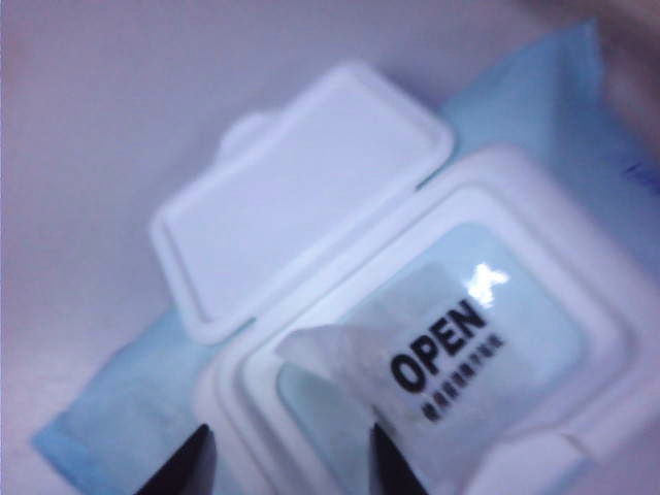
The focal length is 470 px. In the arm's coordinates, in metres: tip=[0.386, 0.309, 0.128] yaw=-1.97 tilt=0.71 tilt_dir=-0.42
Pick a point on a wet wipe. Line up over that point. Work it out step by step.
Wet wipe: pixel (340, 356)
Where the gripper would land: (303, 399)
Error right in the picture ≈ 0.011 m
Error up in the picture ≈ 0.012 m
Picture right, in the arm's axes = (cos(yaw), sin(yaw)) = (cos(-1.97), sin(-1.97)) = (-0.389, -0.921)
Picture up, in the arm's axes = (-sin(yaw), cos(yaw)) = (0.921, -0.389)
Move = error right × picture right + error up × picture up = 0.011 × (-0.389, -0.921) + 0.012 × (0.921, -0.389) = (0.007, -0.015) m
Goal = tip + move = (0.386, 0.309) + (0.007, -0.015) = (0.393, 0.294) m
Length of the move = √(0.007² + (-0.015)²) = 0.017 m
Lined up before the move (within 0.02 m)? 0.017 < 0.02, so yes
